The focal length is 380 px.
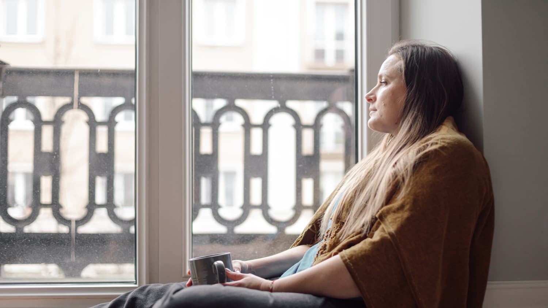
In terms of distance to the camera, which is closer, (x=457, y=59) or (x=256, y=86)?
(x=457, y=59)

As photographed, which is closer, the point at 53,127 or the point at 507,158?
the point at 507,158

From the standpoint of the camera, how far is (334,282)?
900mm

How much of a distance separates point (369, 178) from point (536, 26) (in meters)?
0.59

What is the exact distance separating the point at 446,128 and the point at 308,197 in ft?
2.31

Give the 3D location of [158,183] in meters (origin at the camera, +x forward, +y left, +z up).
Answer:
(1.43, 0.44, -0.11)

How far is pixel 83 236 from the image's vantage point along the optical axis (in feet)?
4.90

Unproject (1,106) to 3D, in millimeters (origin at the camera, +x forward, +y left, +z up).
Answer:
(1468, 1065, 185)

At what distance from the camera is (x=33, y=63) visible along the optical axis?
4.85 ft

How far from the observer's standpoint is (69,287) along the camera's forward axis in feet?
4.70

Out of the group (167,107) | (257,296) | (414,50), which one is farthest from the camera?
(167,107)

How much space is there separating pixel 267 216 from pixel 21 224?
3.18 feet

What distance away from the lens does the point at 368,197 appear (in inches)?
39.7

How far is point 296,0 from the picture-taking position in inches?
61.2

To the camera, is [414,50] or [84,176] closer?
[414,50]

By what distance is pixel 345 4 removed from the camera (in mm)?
1562

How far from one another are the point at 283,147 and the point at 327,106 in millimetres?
248

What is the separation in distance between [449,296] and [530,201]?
351mm

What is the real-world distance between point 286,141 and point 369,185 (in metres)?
0.58

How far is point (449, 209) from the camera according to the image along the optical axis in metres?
0.88

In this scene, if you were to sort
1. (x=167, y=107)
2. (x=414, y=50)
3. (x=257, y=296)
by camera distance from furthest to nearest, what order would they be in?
(x=167, y=107) → (x=414, y=50) → (x=257, y=296)

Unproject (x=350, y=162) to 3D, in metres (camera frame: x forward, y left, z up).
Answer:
(1.57, -0.32, -0.04)

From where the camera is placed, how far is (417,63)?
106cm
